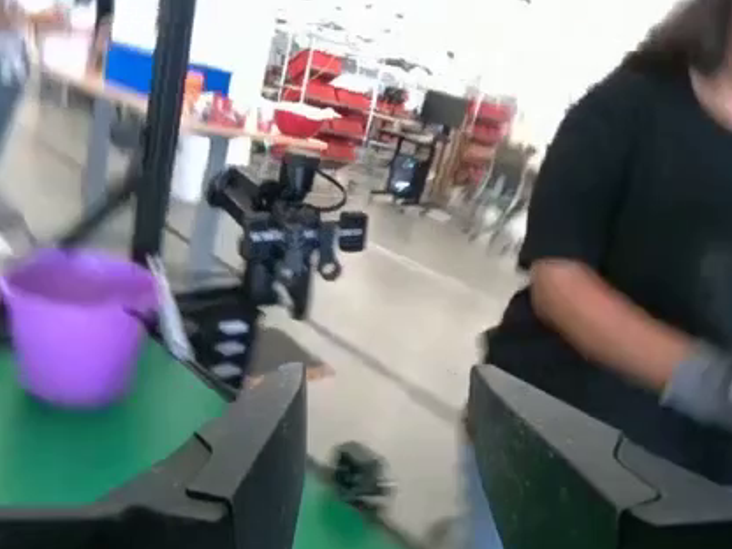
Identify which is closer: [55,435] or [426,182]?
[55,435]

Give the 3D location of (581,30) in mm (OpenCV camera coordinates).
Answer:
(1813, -2058, 4936)

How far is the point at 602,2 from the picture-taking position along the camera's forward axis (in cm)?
482.6

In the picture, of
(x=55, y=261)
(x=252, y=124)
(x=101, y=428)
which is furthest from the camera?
(x=252, y=124)

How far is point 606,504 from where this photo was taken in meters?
0.063

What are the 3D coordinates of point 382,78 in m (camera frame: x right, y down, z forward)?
(0.142, -1.788, 5.260)

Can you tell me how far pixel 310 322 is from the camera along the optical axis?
3072mm

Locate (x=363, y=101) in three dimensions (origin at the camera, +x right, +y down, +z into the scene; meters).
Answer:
(-0.034, -1.575, 5.238)

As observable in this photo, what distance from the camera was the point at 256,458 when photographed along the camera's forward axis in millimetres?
67

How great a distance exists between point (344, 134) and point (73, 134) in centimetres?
247.0

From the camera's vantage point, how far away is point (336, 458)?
58.9 centimetres

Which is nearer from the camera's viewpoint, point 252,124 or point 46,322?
point 46,322

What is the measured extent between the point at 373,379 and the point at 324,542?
215.3 centimetres

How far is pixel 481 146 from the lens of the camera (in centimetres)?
534.9

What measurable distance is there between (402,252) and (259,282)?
151.97 inches

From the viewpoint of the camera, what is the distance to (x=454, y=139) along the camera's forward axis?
5372 mm

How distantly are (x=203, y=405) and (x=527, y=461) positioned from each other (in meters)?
0.649

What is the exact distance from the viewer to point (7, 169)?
4063 mm

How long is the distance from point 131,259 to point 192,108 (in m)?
1.584

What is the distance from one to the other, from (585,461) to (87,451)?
1.928ft

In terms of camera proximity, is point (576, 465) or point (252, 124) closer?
point (576, 465)

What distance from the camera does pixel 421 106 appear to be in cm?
535.1

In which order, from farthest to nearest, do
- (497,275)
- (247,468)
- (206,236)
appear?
1. (497,275)
2. (206,236)
3. (247,468)
